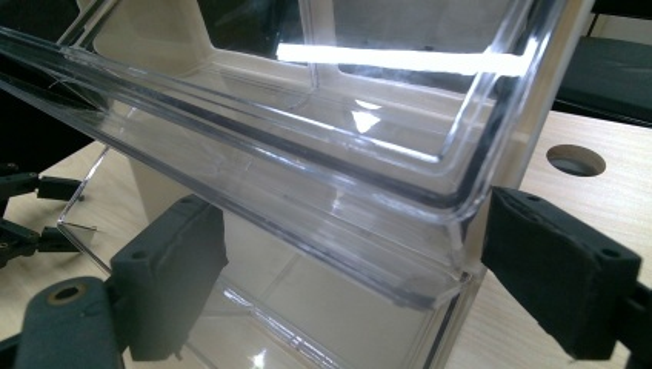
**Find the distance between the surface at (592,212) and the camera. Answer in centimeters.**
28.7 cm

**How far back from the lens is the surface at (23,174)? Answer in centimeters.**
34.5 cm

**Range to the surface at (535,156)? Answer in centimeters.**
34.5 cm

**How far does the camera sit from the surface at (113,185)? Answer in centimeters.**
40.6 cm

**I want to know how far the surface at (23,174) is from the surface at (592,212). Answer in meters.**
0.549 m

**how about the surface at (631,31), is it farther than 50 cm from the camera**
yes

